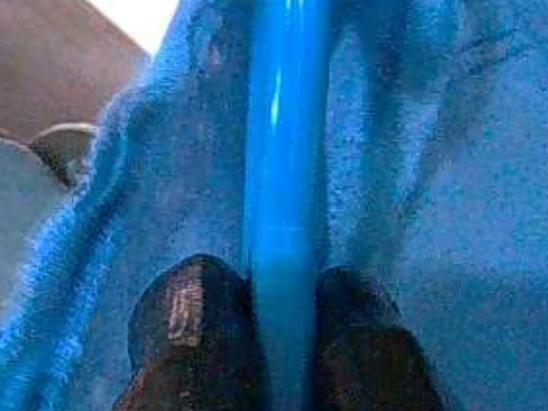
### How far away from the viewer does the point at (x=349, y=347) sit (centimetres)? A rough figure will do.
8 cm

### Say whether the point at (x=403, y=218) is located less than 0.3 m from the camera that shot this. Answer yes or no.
yes

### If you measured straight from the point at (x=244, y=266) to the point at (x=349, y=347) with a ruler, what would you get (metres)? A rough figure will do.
0.02 m

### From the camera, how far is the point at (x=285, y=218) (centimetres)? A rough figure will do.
9 cm

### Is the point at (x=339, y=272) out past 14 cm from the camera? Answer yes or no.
no

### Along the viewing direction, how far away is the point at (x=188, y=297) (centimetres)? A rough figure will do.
9 cm

